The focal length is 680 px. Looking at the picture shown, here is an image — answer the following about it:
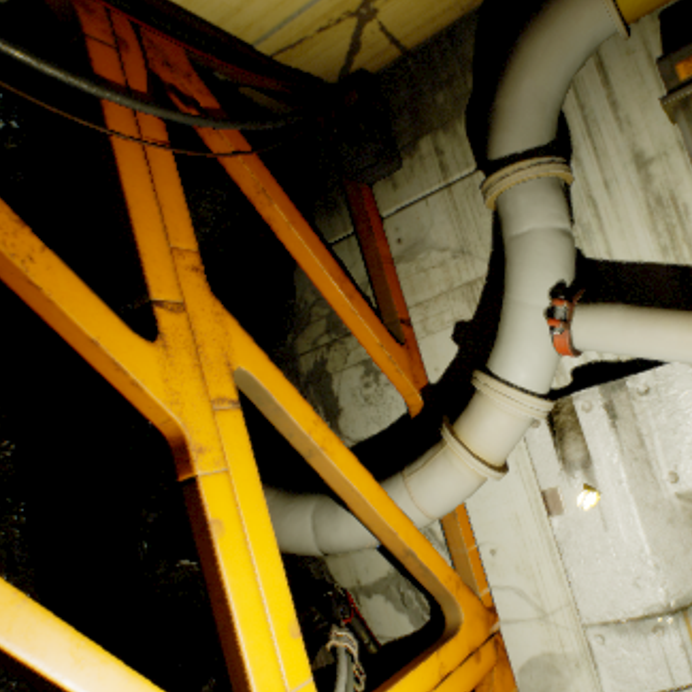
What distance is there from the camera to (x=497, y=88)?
4.64m

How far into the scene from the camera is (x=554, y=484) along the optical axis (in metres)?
4.58

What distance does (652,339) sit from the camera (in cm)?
404

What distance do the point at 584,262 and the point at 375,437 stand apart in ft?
7.71

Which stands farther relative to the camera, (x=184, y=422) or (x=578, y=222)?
(x=578, y=222)

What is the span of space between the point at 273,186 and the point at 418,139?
152 cm

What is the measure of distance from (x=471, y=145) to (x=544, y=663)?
4.15 m

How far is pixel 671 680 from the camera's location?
4.08 meters

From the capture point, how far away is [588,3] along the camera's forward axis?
4.26 m

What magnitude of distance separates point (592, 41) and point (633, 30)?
0.55 metres

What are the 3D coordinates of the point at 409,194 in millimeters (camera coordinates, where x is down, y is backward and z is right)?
(-1263, -5803, 570)

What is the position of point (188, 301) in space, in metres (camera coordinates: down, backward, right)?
(-0.23, -3.92, -0.82)

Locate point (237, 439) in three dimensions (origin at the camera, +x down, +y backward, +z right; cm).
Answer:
(52, -384, -56)

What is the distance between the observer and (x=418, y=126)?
576 centimetres

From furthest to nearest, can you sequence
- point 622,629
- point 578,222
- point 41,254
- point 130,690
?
point 578,222 → point 622,629 → point 41,254 → point 130,690

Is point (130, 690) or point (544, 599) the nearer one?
point (130, 690)

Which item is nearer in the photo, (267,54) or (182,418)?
(182,418)

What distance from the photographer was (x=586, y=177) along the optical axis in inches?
193

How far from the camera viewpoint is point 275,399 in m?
4.18

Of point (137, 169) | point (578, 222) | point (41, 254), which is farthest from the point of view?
point (578, 222)

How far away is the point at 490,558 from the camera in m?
5.33

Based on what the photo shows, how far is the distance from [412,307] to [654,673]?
3330 millimetres

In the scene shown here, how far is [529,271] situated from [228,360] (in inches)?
78.8
